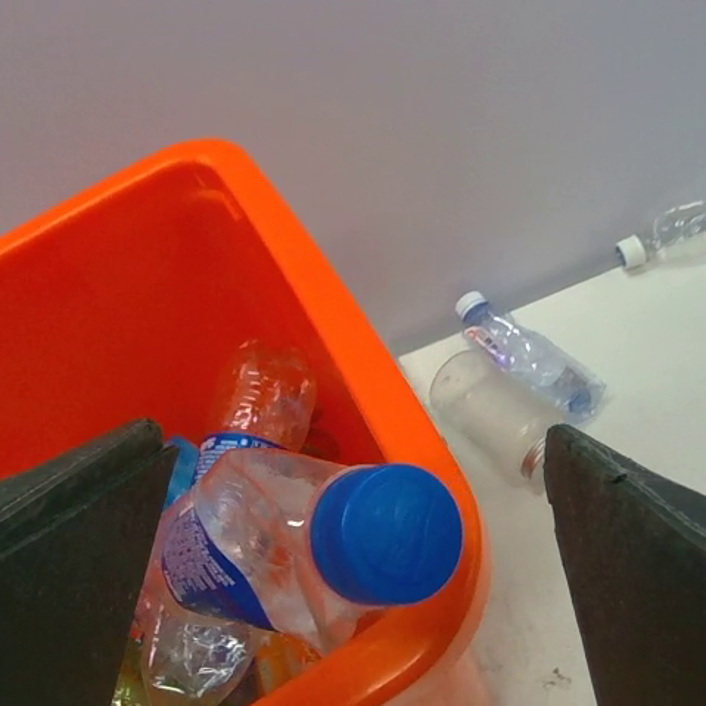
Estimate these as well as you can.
Moving the round blue cap at (388, 526) over to the bin at (71, 332) requires a horizontal shift in the frame to the left.
the round blue cap at (388, 526) is the destination; in depth from the camera, the bin at (71, 332) goes closer
In image terms, the vertical direction the round blue cap at (388, 526) must move to reach the bin at (71, 332) is up.
